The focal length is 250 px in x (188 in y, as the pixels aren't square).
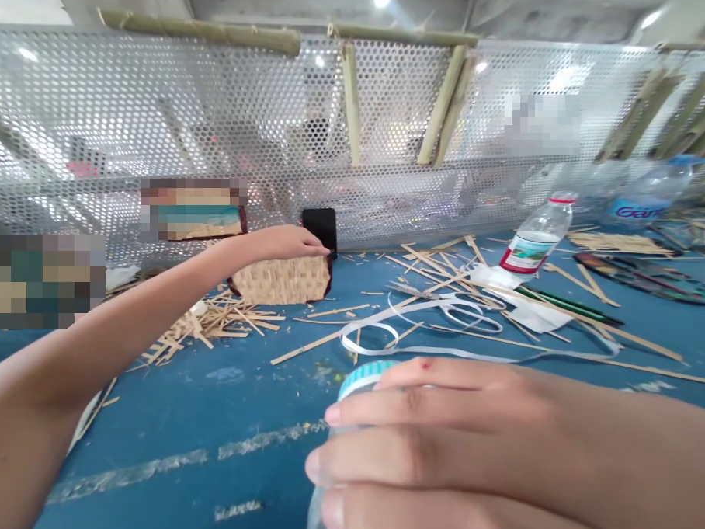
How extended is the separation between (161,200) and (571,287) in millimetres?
807

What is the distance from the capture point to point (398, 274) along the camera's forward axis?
54.9 centimetres

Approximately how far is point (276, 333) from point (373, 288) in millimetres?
216

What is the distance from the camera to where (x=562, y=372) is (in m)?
0.351

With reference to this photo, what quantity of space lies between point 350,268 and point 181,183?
412mm

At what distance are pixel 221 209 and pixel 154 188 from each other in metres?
0.121

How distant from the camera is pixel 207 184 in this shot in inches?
17.59

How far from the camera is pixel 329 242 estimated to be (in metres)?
0.584

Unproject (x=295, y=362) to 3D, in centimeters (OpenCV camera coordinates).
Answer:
(-8.0, 18.0, 33.5)

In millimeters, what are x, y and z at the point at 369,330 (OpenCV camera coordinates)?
(26, 140, 401)

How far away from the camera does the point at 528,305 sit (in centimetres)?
45.0

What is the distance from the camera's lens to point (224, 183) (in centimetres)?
46.3

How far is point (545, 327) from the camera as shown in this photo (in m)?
0.419

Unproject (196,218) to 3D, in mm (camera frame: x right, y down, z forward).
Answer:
(-301, -118, 438)

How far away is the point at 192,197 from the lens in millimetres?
437

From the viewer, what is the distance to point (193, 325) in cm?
37.4

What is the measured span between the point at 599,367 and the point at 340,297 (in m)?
0.372

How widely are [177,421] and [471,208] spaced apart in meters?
1.009
